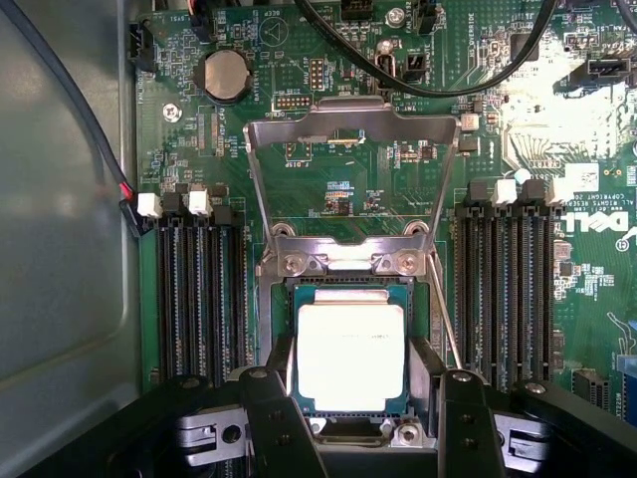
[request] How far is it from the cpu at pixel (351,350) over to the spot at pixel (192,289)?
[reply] Just about 7.2 centimeters.
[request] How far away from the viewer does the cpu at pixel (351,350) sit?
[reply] Around 15.8 centimeters.
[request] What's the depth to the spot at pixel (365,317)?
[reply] That's 15.7 centimeters.
